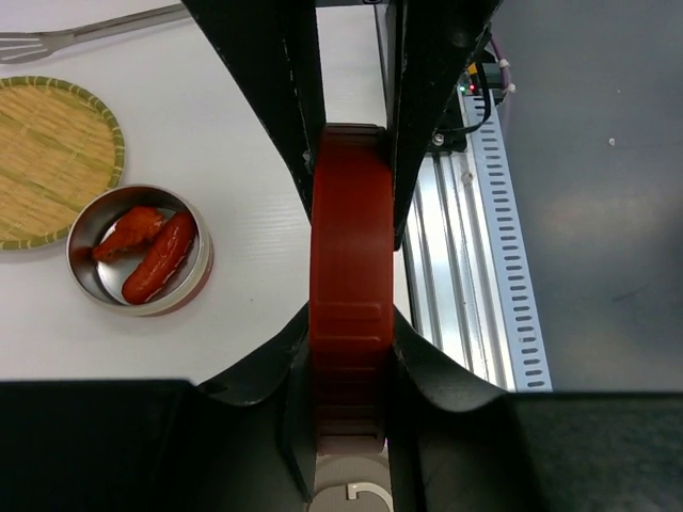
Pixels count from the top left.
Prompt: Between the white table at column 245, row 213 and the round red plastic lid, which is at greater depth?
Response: white table

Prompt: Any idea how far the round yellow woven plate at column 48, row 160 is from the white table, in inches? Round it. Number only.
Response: 8

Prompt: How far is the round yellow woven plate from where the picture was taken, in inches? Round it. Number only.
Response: 16

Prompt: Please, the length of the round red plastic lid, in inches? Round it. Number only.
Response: 4

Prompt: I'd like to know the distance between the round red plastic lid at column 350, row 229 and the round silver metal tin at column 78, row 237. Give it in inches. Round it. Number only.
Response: 13

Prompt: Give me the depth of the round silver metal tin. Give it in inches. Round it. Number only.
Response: 14

